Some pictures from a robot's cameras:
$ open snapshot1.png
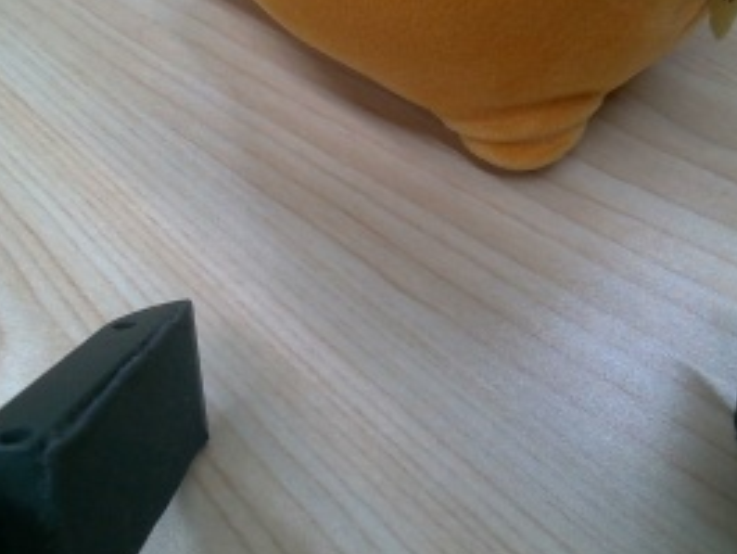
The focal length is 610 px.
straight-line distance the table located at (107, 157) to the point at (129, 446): 3.2 inches
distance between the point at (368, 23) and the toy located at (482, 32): 0.7 inches
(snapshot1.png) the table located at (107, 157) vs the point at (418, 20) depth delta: 1.5 inches
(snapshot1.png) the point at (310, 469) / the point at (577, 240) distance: 2.5 inches
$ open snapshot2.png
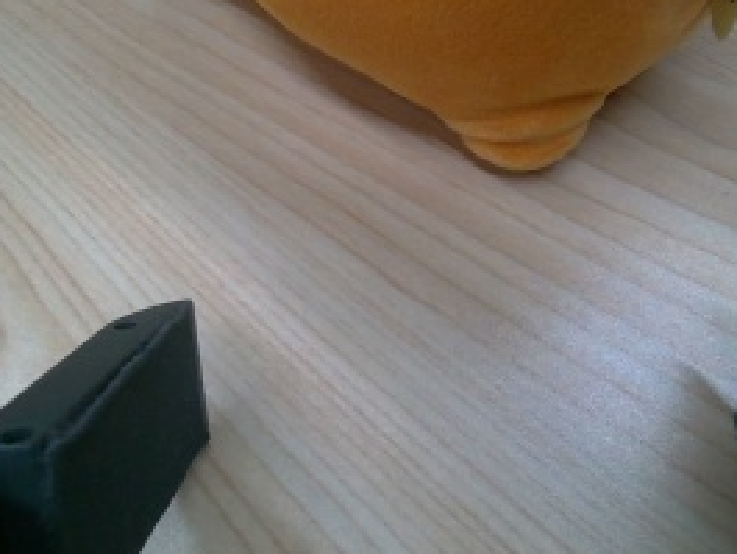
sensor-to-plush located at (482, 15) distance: 3.5 inches
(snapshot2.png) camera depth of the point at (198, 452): 3.9 inches
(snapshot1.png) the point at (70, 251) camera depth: 4.7 inches
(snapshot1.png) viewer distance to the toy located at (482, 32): 3.6 inches
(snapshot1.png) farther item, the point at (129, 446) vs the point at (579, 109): the point at (579, 109)
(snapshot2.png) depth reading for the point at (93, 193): 5.0 inches
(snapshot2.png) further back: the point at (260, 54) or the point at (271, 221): the point at (260, 54)
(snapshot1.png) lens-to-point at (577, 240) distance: 4.5 inches
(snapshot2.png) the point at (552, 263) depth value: 4.4 inches
